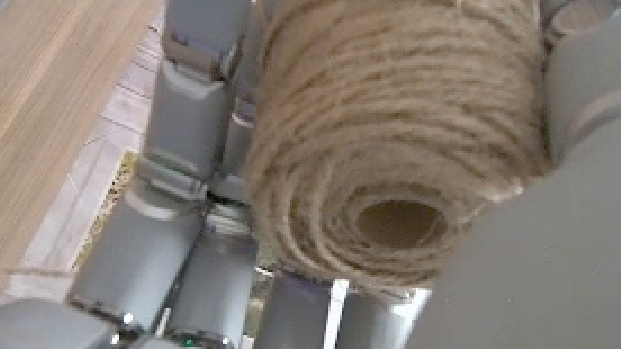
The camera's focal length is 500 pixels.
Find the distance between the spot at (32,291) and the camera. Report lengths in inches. 20.2 in
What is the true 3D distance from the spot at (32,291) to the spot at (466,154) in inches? 21.5 in
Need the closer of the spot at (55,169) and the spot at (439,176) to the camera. the spot at (439,176)
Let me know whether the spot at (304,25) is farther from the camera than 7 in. nope
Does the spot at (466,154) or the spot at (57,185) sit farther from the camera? the spot at (57,185)
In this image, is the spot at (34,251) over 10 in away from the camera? yep
